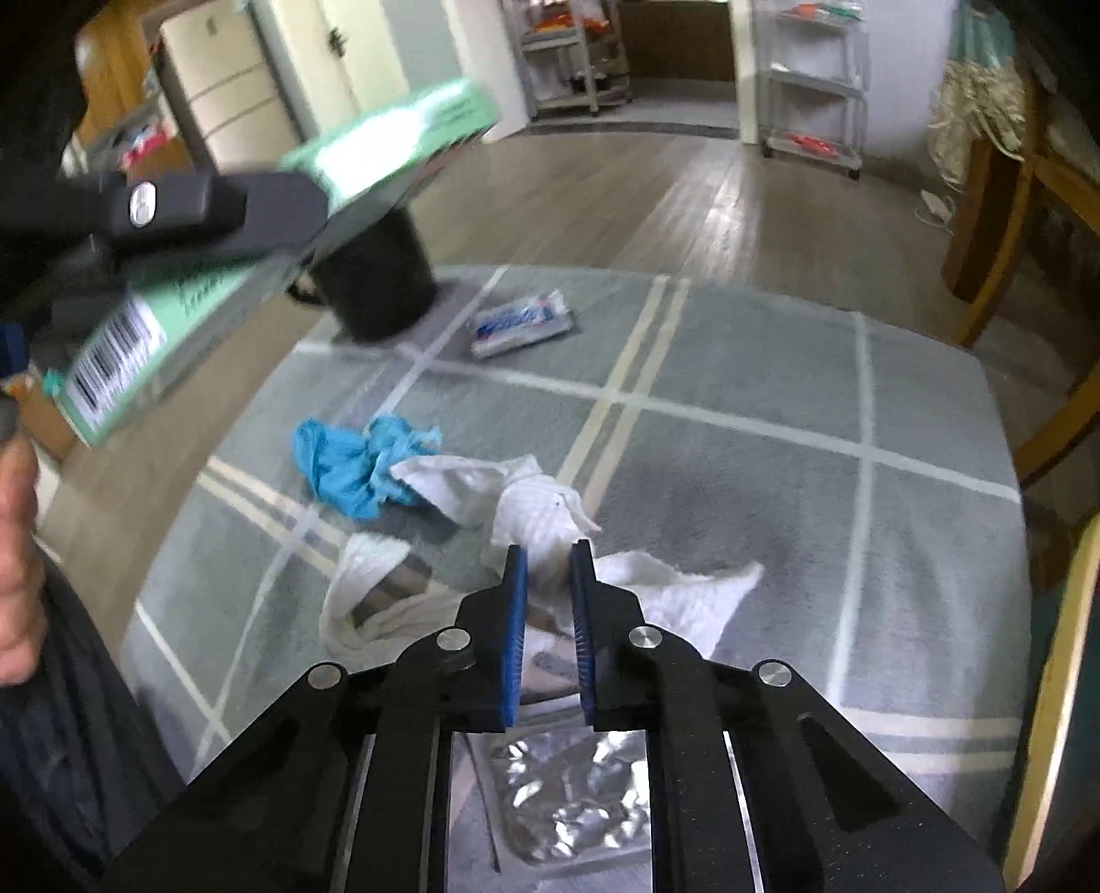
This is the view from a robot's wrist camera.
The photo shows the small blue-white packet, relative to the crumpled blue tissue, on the right.
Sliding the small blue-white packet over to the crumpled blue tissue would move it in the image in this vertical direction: down.
